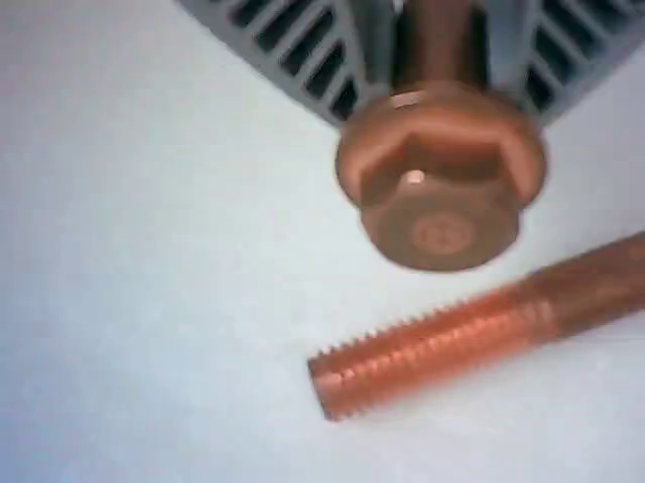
Distance of point 546,200 from camera < 80 mm? Yes or no? Answer: No.
I'd like the distance from the camera to point 548,201. Tell me briefly. Answer: In camera coordinates, point 548,201 has a depth of 167 mm.
what is distance of point 548,200 to the camera
Tell me briefly. Answer: Measured from the camera, point 548,200 is 167 mm away.
